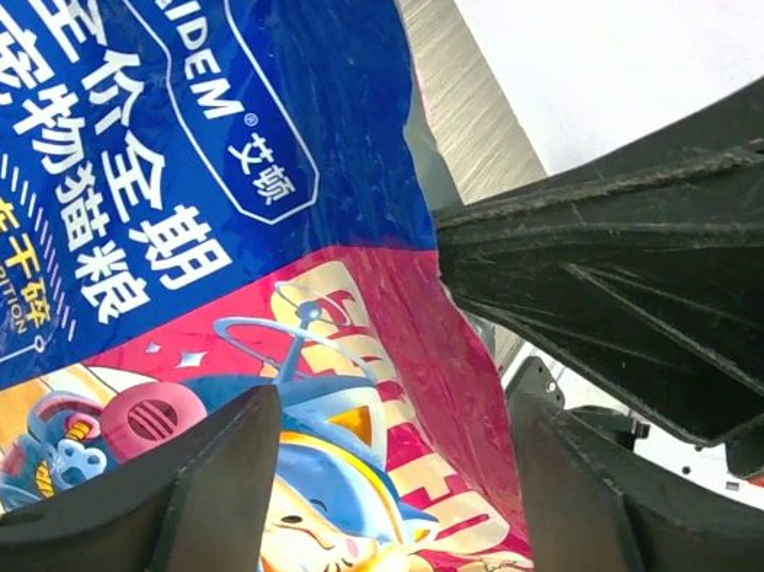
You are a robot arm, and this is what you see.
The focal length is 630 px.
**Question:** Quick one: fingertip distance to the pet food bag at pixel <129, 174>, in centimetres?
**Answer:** 8.6 centimetres

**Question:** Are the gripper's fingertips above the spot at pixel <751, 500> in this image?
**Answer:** yes

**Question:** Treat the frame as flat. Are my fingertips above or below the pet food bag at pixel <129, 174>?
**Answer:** below

